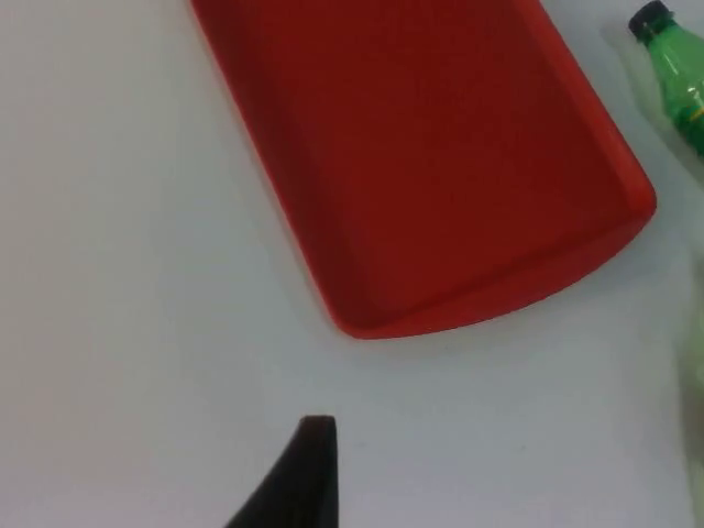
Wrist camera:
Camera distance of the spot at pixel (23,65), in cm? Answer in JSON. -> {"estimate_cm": 50.1}
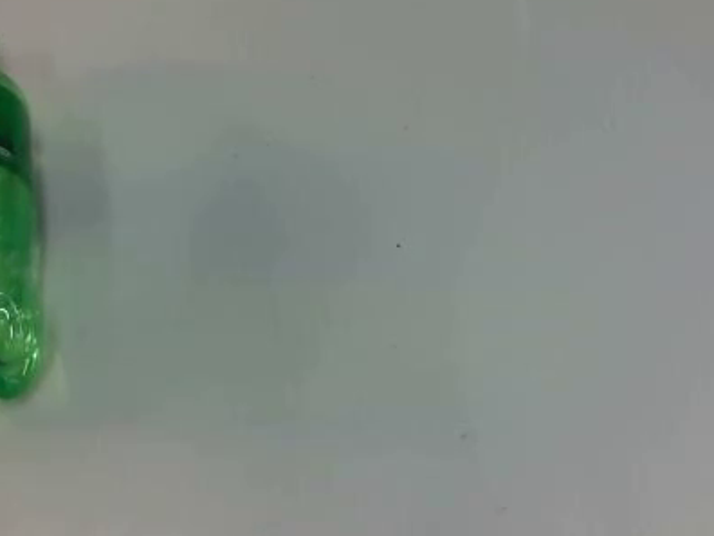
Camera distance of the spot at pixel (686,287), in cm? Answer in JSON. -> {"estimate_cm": 51.8}
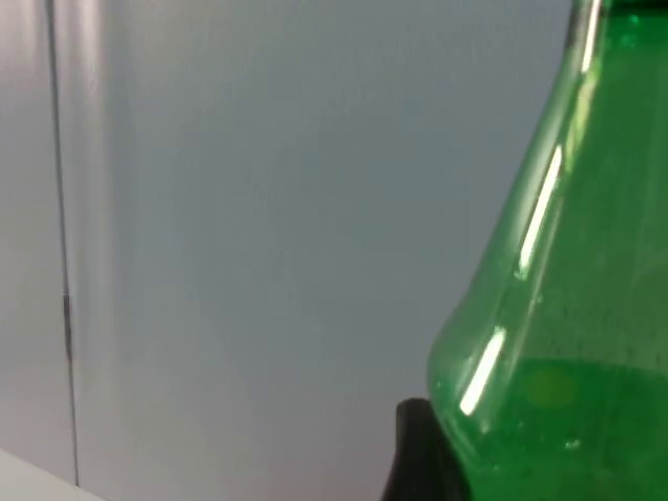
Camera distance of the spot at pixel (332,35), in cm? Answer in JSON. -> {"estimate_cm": 30.3}
